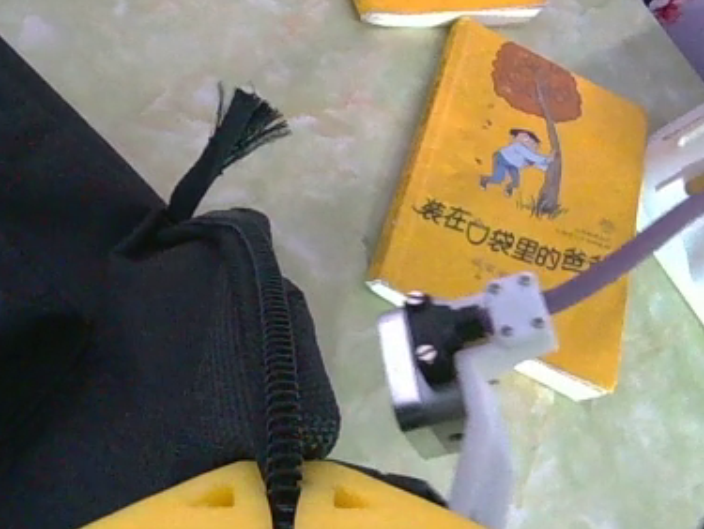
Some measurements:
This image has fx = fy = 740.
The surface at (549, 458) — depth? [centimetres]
40.8

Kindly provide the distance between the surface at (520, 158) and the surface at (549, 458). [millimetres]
174

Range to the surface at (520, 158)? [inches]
18.0

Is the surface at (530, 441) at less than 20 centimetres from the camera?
No

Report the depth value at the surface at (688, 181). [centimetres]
46.1

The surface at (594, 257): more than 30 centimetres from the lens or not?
Yes

